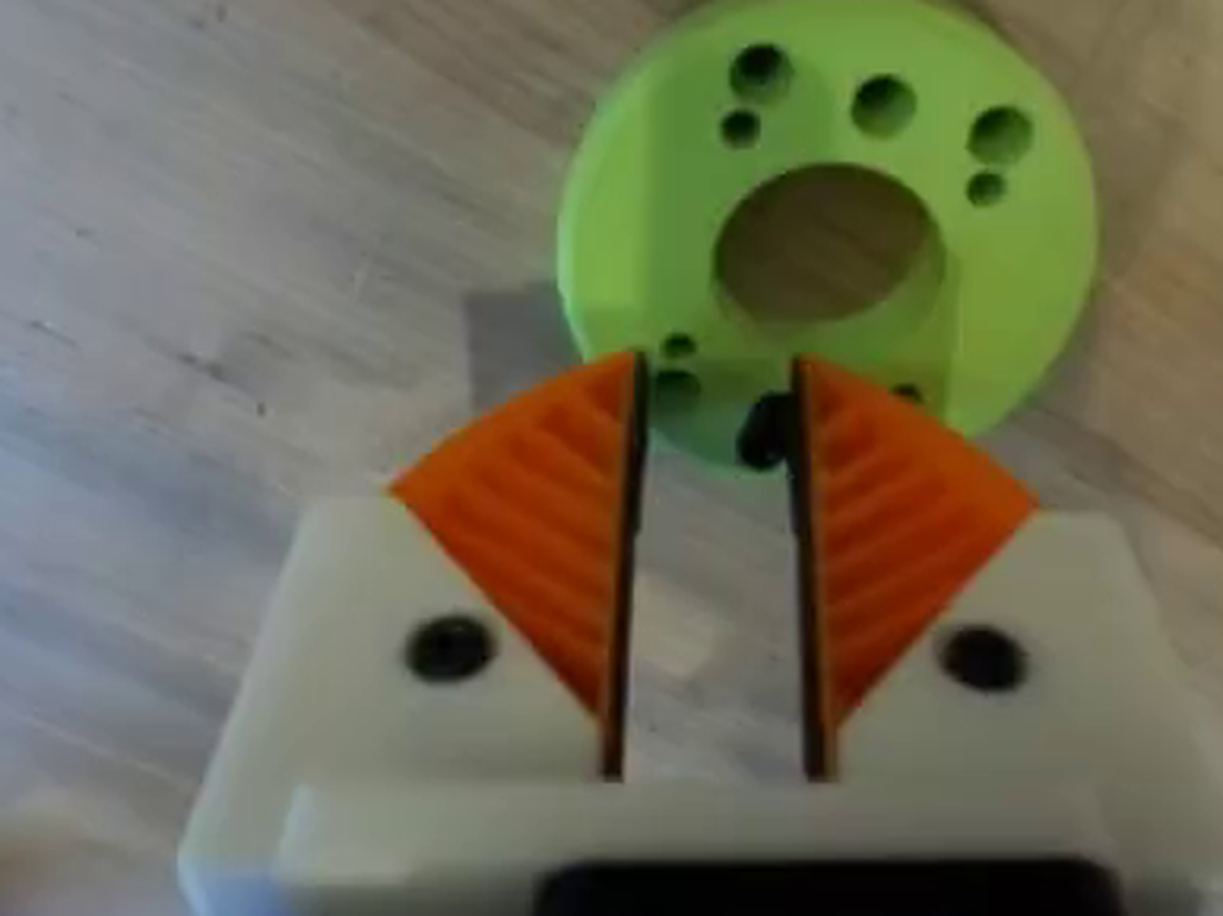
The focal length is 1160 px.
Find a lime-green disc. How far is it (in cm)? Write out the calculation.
Pixel: (923, 147)
Opposite edges: (557, 259), (1092, 173)
Span in the image = sqrt((1092 - 557)^2 + (259 - 173)^2) = 542 px
Actual span ≈ 9.5 cm
Distance = focal length * actual span / span in the image = 1160 * 9.5 / 542 = 20.3 cm
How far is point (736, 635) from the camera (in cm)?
25.3
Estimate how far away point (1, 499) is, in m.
0.234
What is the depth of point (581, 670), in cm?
12.3
